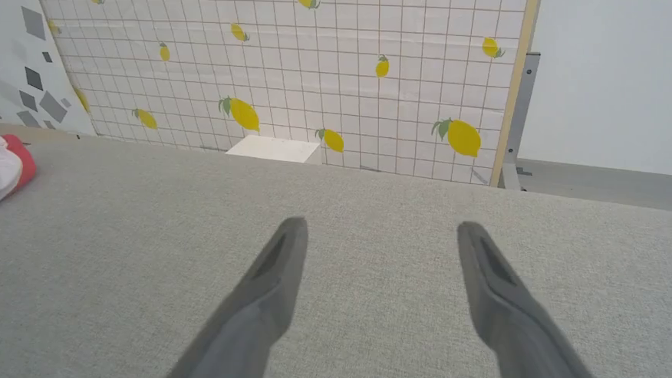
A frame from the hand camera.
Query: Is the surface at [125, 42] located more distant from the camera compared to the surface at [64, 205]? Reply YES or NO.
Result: YES.
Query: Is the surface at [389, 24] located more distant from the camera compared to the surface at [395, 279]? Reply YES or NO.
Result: YES.
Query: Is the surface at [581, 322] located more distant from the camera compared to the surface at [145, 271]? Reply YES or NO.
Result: NO.
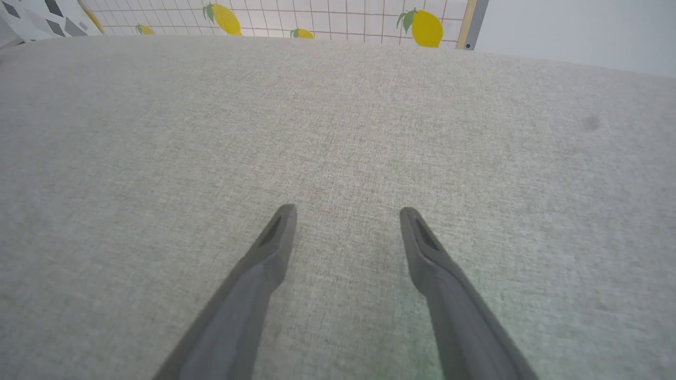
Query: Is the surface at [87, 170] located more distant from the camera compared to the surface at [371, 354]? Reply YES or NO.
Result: YES.
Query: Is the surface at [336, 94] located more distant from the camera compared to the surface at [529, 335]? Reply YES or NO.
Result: YES.
